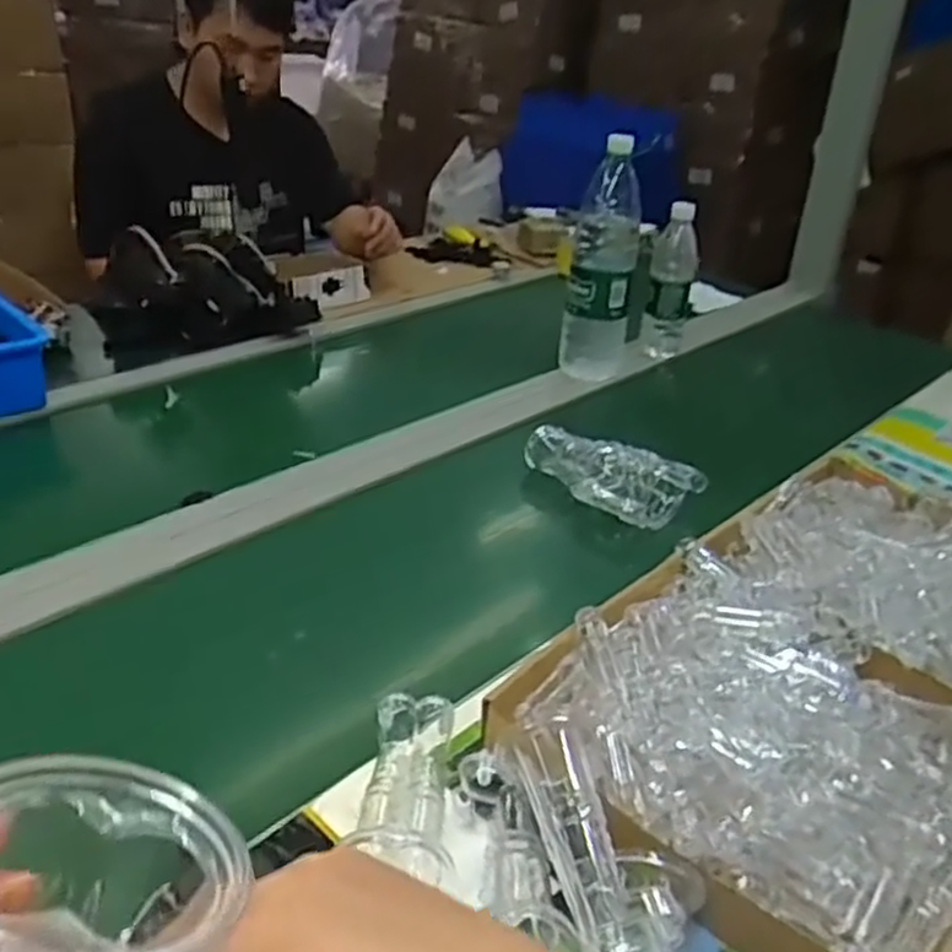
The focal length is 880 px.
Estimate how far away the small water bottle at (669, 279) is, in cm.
138.0
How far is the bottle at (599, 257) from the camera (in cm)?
122.6
